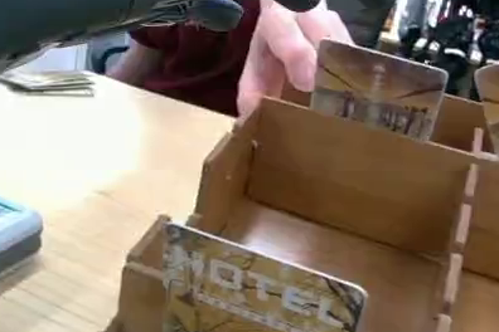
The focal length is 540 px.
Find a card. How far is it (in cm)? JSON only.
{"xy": [378, 88], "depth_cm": 23.7}
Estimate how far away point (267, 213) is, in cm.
27.2
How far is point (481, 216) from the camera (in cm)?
24.2
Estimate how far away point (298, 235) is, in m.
0.260
